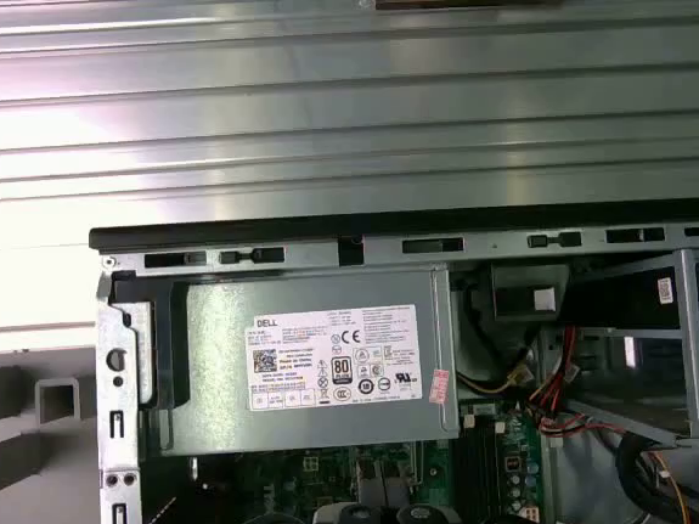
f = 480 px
(1) To pick up the power-supply box, how wide is it across?
1: 7.6 centimetres
2: 3.7 centimetres
Solution: 1
(2) If you measured the power-supply box with a tape, what would you get along its longest side?
1: 5.9 centimetres
2: 11.7 centimetres
3: 3.0 centimetres
4: 1.5 centimetres
Solution: 2
(3) Estimate how far from the lens the power-supply box is.
1: 21.7 centimetres
2: 11.4 centimetres
Solution: 1
(4) How far is the white rectangular label from me, looking through this camera?
1: 40.1 centimetres
2: 21.6 centimetres
Solution: 2
